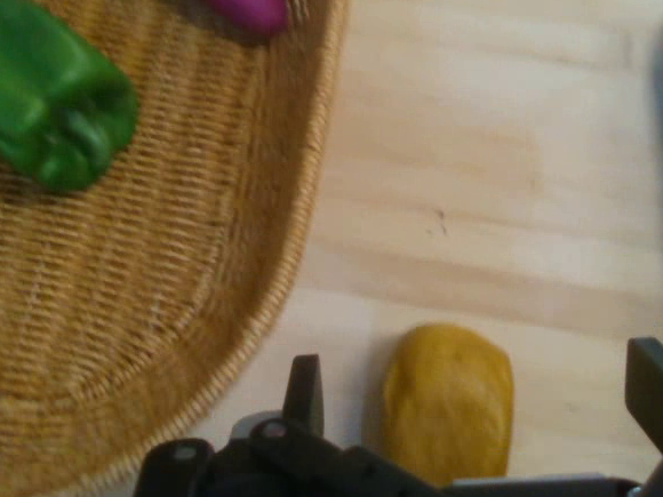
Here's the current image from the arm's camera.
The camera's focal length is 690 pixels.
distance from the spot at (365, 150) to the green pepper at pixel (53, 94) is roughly 15 centimetres
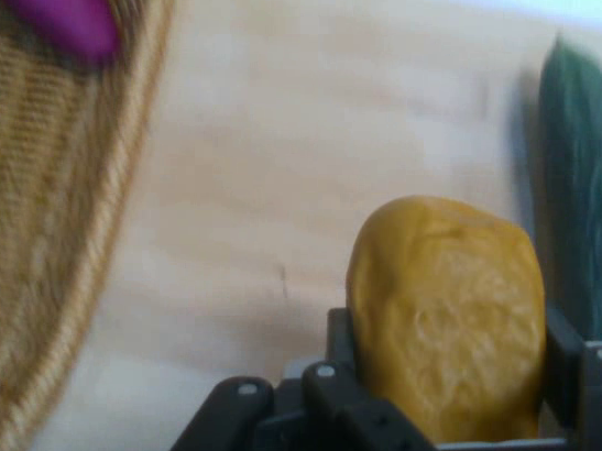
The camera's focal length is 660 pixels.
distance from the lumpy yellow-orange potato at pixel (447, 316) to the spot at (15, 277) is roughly 21 centimetres
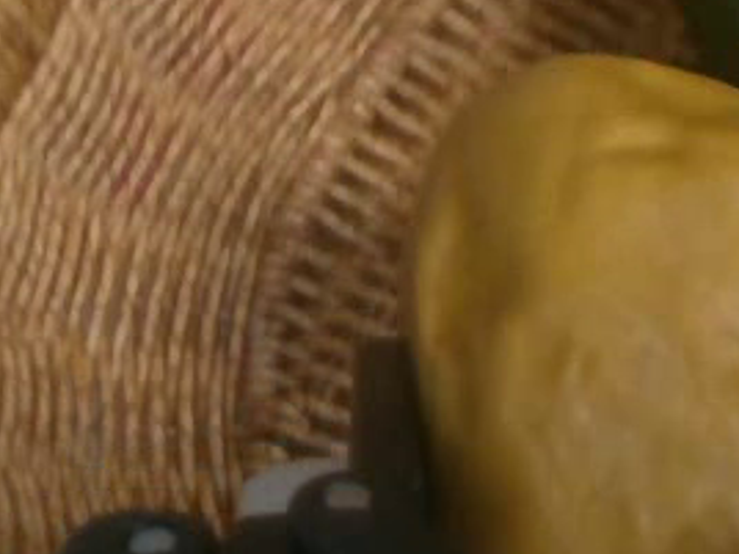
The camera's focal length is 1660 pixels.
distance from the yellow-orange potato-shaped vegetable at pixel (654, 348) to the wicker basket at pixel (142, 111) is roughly 15 centimetres
